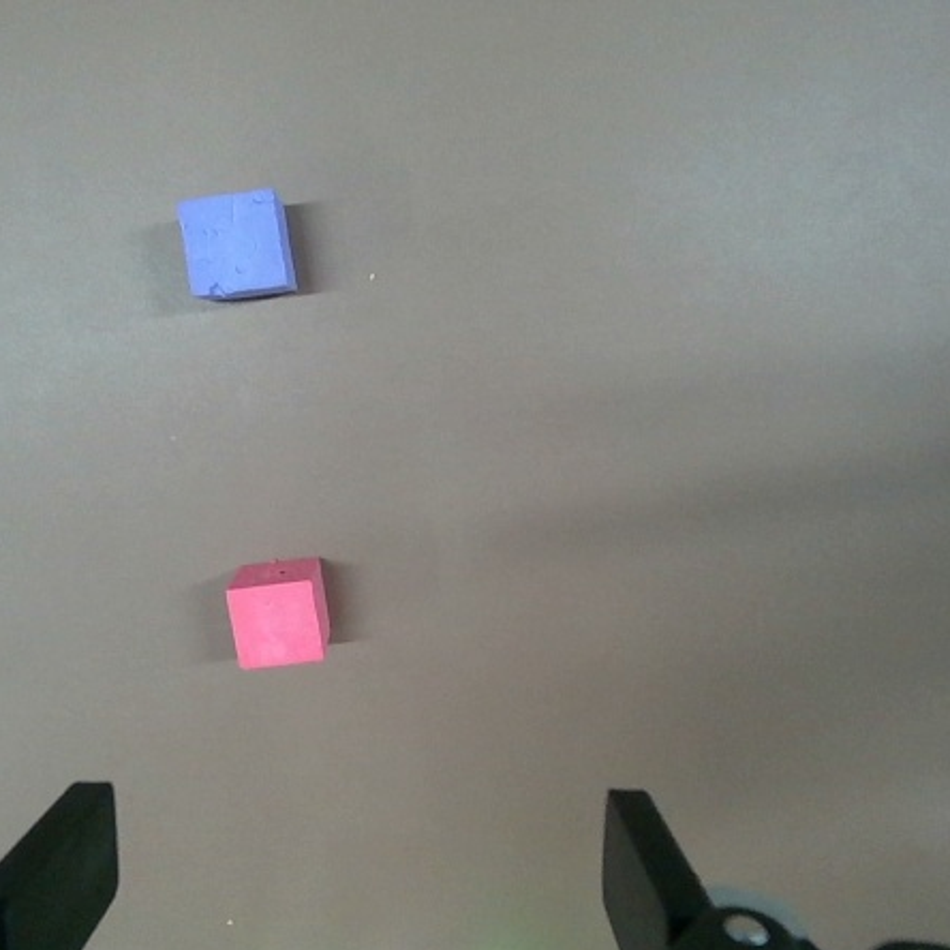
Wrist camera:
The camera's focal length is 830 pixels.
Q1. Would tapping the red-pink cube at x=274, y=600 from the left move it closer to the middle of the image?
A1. yes

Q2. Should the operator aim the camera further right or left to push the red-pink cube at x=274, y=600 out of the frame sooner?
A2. right

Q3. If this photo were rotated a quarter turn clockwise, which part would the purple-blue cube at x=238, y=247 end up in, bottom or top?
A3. top

